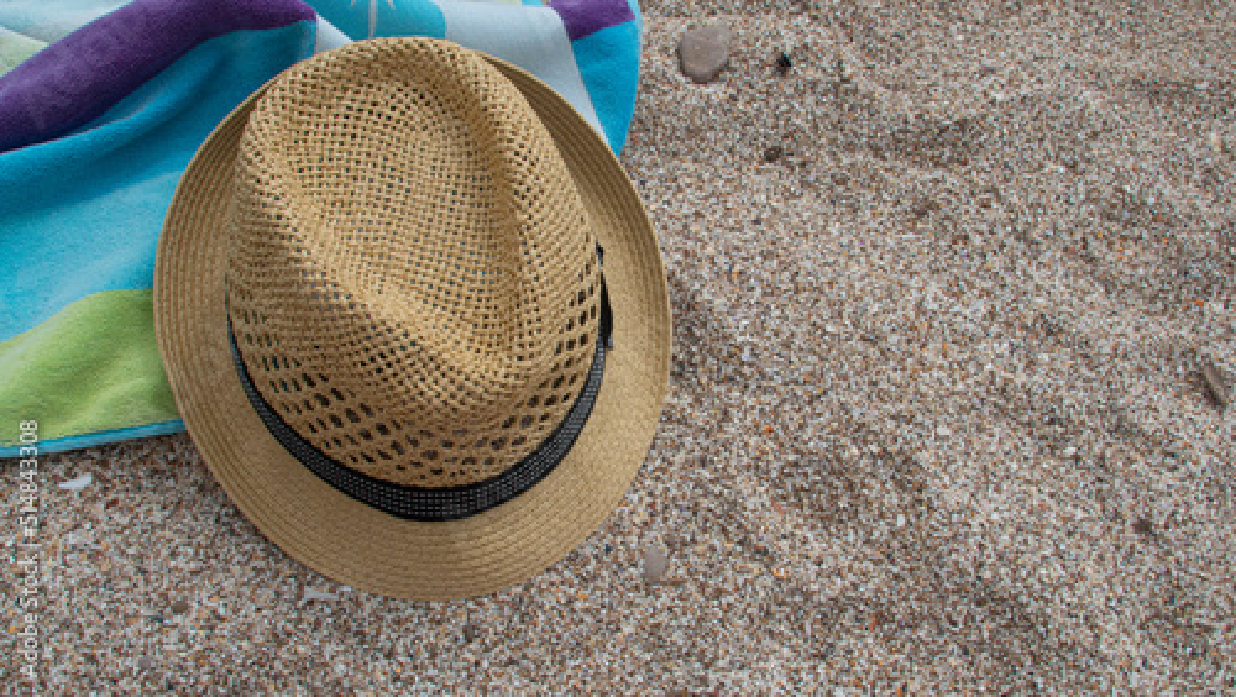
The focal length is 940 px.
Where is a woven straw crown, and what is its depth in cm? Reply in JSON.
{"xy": [411, 265], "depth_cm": 43.2}
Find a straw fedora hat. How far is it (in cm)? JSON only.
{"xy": [416, 320], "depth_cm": 41.5}
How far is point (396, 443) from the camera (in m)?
0.436
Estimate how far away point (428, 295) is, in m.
0.428
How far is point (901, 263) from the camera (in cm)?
62.1
